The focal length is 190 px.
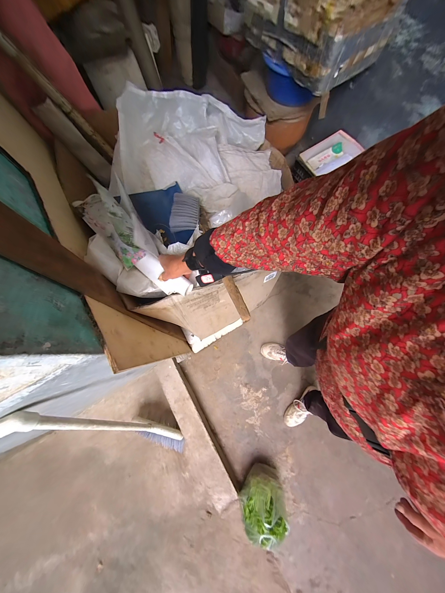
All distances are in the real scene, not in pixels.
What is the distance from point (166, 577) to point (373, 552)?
974mm

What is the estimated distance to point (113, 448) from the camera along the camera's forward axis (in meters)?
0.932

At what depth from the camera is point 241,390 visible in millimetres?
1052

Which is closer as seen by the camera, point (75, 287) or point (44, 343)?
point (44, 343)

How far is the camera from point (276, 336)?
114.9cm

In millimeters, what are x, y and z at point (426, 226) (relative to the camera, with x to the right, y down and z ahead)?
(137, -46, 127)

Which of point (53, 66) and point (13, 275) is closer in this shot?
point (13, 275)

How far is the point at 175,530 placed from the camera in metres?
0.869

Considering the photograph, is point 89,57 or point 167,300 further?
point 89,57

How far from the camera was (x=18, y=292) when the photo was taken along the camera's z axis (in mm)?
255

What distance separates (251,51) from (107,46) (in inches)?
36.79

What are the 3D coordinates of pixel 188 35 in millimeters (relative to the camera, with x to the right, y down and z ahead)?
(-282, -2177, 1587)

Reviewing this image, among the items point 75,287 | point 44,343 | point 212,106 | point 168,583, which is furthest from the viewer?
point 168,583

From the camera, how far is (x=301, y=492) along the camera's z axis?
0.934 m

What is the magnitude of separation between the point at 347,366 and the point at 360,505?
50.21 inches

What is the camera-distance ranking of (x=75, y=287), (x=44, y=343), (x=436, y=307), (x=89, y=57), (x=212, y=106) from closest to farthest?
(x=436, y=307), (x=44, y=343), (x=75, y=287), (x=212, y=106), (x=89, y=57)

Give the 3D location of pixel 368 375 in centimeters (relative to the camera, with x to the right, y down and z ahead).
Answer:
(15.5, 8.4, 20.3)

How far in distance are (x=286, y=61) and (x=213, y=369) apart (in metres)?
1.588

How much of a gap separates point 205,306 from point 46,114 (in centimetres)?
80.8

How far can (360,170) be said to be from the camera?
15.1cm

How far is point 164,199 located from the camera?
725 millimetres

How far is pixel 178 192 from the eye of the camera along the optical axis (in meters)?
0.720

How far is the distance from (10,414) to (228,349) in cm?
87.6
